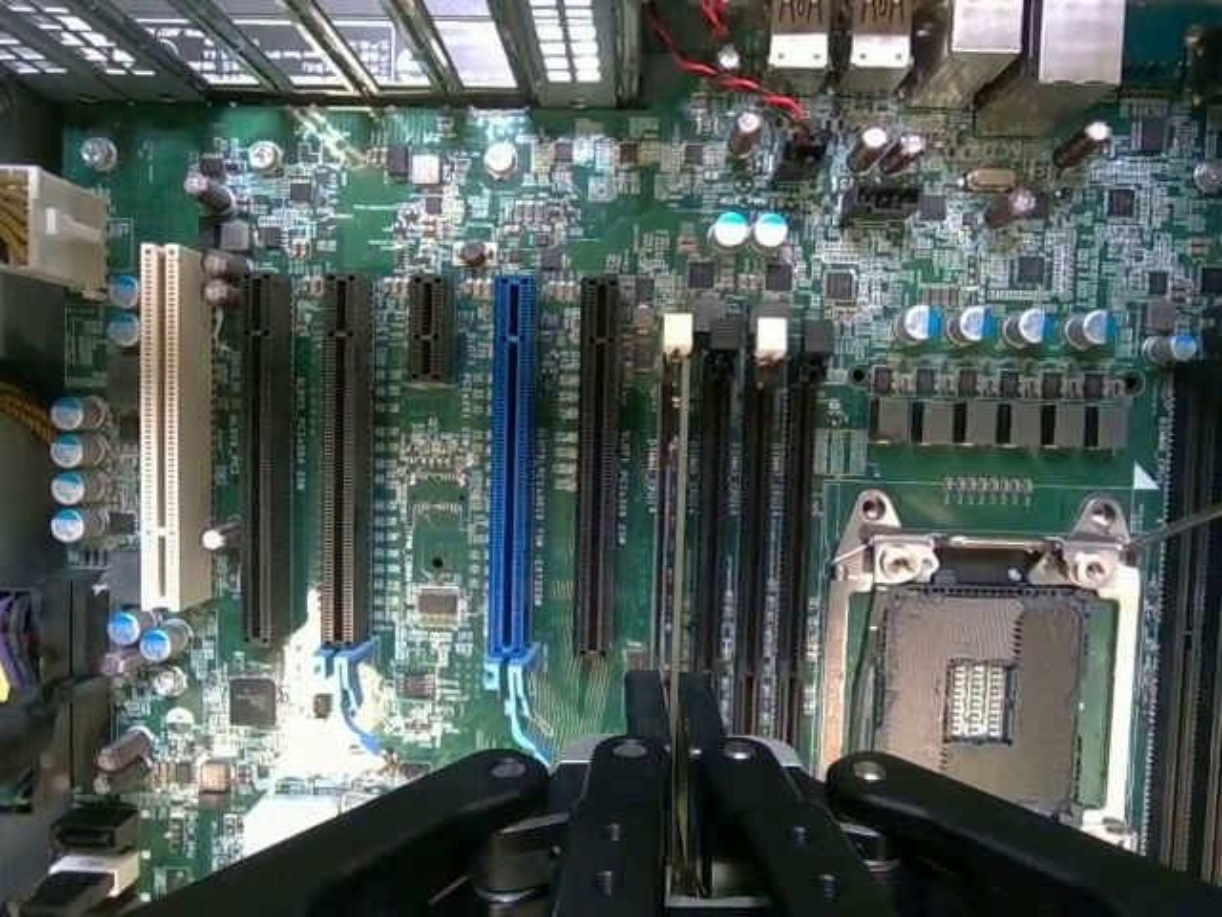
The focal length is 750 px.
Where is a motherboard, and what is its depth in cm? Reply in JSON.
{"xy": [575, 400], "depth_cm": 18.6}
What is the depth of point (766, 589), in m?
0.184
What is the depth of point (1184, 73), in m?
0.176
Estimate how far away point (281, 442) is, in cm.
18.6
